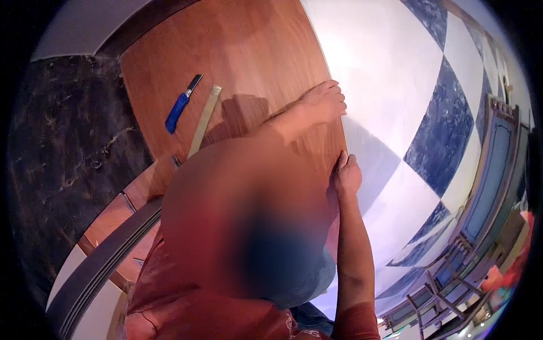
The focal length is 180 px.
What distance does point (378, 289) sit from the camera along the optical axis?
111.8 centimetres

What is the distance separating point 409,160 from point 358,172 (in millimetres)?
336

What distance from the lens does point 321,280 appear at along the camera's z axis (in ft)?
0.659

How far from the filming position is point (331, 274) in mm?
214

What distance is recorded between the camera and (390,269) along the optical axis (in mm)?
1019

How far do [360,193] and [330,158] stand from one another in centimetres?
25.5

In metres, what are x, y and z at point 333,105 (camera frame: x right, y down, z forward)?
(0.142, -0.159, 0.380)

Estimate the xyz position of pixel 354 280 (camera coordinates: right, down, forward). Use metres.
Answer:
(0.180, 0.243, 0.307)

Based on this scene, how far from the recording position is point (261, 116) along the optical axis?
1.558ft

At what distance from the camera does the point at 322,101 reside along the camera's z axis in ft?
1.232

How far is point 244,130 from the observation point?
48.6 centimetres

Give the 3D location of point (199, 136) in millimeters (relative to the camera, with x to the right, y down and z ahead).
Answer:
(-210, -100, 461)

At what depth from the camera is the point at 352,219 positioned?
412mm

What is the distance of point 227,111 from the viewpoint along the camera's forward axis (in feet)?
1.507
